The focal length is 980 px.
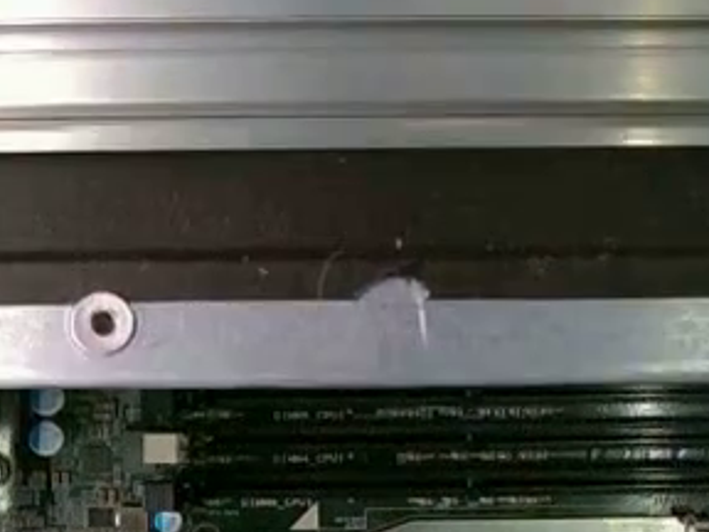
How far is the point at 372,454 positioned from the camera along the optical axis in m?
0.22

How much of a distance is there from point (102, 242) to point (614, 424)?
0.584ft

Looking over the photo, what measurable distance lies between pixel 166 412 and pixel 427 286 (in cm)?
13.8

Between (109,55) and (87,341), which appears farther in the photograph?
(109,55)

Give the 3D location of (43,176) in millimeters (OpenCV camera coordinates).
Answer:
(-24, -7, 73)

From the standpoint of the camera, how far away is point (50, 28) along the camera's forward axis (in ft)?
0.84

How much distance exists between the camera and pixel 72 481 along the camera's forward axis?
21.9cm

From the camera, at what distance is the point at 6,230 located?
0.07 meters

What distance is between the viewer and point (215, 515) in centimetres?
22.2

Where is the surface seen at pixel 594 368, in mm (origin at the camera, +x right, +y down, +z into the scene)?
(19, 8, 79)

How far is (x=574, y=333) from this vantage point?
79mm

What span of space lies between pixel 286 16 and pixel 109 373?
7.87 inches

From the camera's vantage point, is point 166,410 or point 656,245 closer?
point 656,245

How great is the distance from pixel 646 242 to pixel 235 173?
32mm

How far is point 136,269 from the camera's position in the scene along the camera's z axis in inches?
2.95

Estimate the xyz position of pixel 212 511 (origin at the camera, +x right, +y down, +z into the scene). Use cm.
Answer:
(-3.3, 5.6, 22.2)

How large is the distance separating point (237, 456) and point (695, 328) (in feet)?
0.51

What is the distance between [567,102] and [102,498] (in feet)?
0.52

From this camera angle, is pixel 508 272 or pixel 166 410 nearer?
pixel 508 272

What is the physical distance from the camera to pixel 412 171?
0.08m

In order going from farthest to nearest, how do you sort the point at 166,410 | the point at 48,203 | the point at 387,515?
the point at 387,515
the point at 166,410
the point at 48,203

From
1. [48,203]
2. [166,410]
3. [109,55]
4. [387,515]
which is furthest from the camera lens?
[109,55]

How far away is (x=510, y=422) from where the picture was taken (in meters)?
0.23
